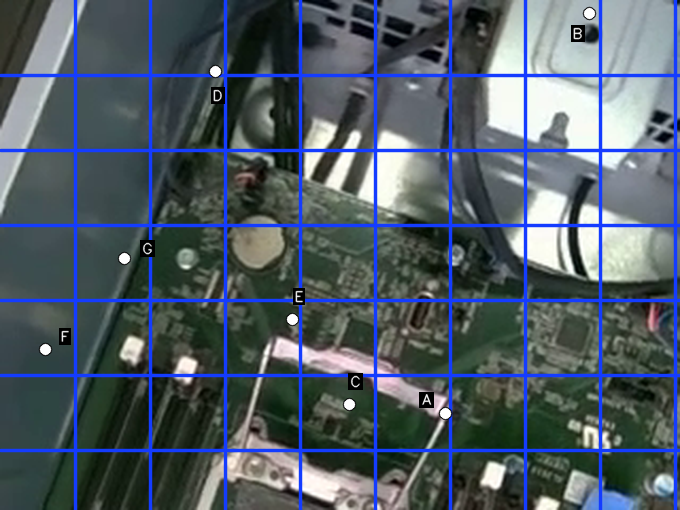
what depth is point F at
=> approx. 25.1 cm
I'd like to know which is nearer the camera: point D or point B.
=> point B
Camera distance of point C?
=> approx. 31.0 cm
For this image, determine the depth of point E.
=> approx. 31.6 cm
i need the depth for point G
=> approx. 30.4 cm
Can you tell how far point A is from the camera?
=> approx. 30.9 cm
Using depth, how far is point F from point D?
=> approx. 14.0 cm
